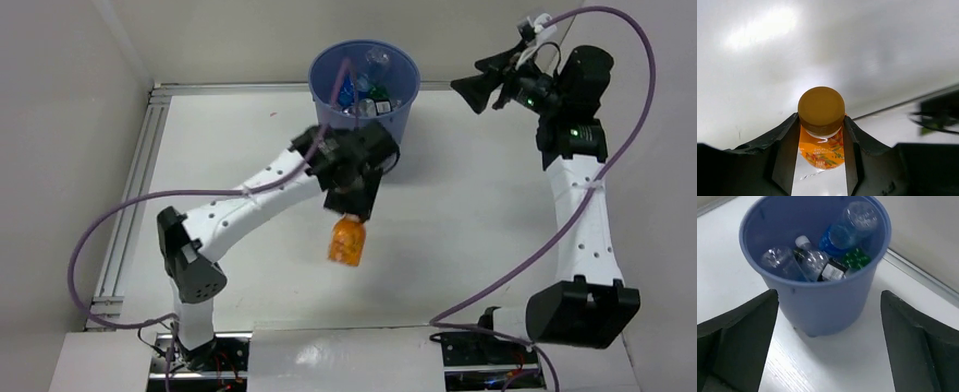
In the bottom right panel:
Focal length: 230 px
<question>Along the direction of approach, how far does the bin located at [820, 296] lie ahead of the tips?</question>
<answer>10.2 cm.</answer>
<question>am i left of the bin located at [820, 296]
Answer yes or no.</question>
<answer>No.</answer>
